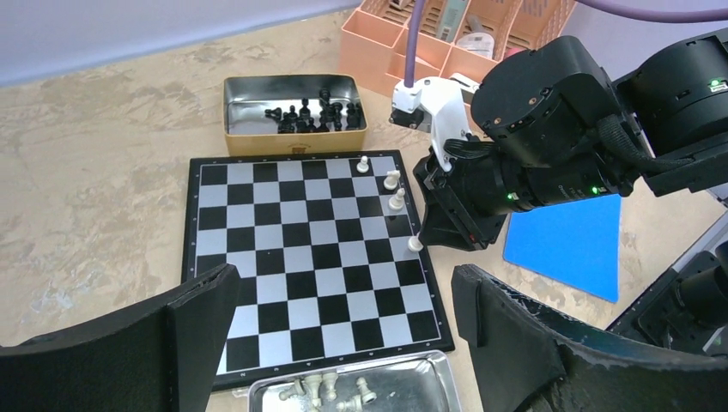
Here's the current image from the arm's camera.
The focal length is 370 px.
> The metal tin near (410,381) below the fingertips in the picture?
Yes.
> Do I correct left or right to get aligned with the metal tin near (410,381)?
Going by the photo, right.
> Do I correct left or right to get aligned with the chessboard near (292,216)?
Going by the photo, left.
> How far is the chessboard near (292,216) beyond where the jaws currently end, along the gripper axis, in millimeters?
It's 216 millimeters.
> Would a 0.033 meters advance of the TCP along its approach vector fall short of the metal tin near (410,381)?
yes
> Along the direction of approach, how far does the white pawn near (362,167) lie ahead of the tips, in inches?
That'd be 11.8 inches.
